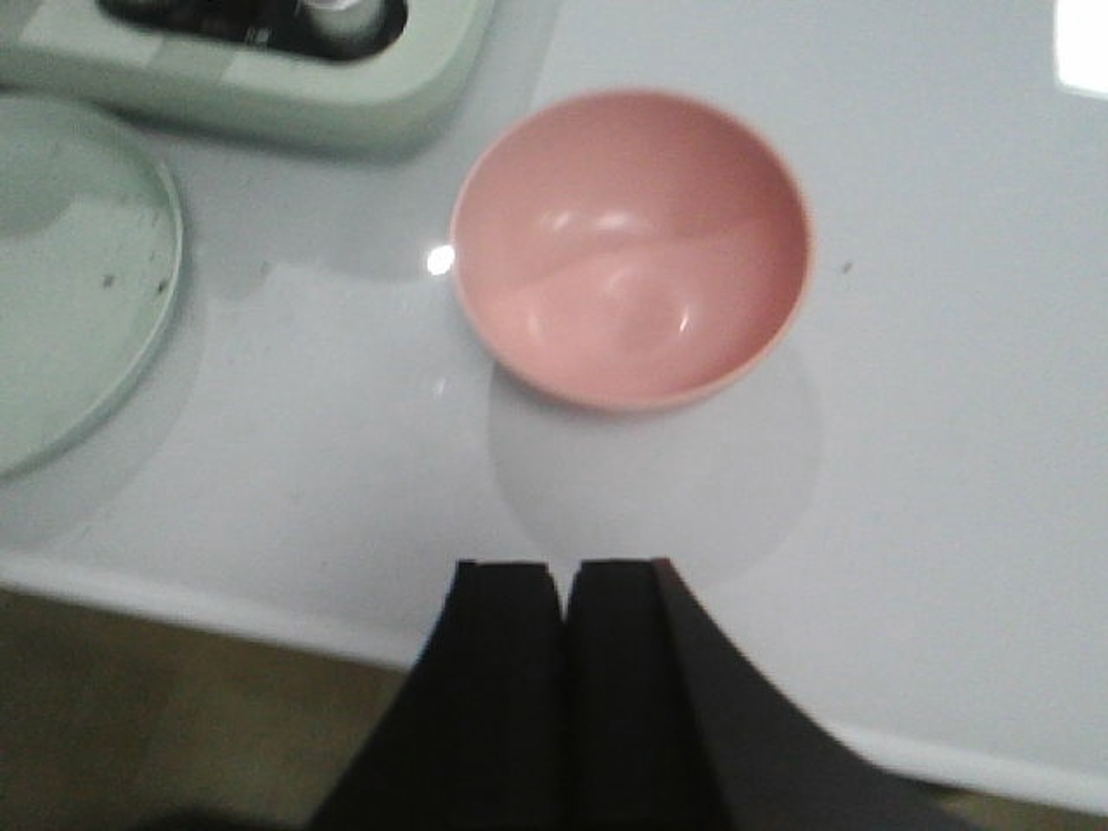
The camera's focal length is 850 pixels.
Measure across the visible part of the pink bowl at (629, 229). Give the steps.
Physical size ≈ 13.2 cm
Edges: (456, 251), (807, 251)
Size in the image = 807 - 456 = 351 px
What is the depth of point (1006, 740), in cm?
29.7
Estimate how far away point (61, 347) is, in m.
0.363
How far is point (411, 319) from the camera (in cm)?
37.2
